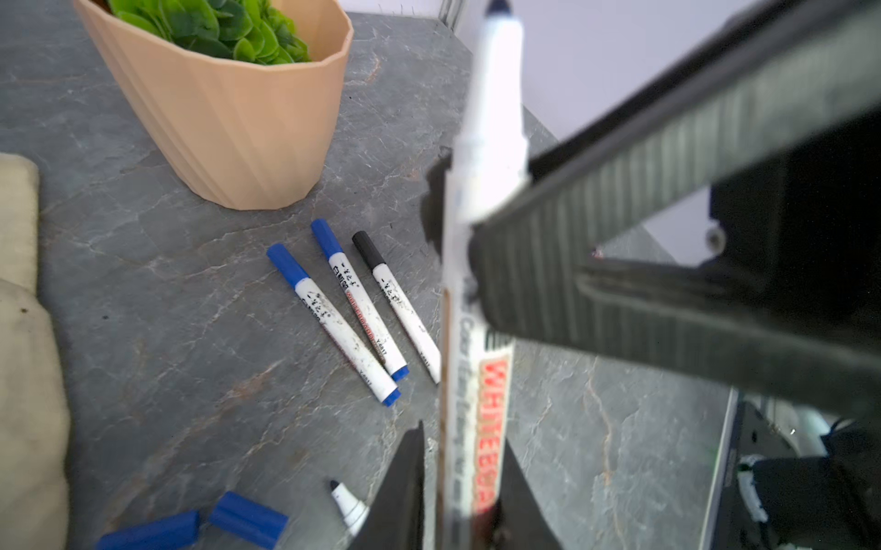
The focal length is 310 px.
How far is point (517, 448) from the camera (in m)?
0.232
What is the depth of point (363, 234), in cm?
26.3
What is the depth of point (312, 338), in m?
0.217
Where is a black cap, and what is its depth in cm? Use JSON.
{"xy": [362, 241], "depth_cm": 25.9}
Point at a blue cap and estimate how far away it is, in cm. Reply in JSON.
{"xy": [170, 533], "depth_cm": 14.1}
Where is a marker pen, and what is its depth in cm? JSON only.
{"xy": [383, 386], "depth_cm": 20.6}
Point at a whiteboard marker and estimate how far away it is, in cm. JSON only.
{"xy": [368, 316], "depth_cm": 22.6}
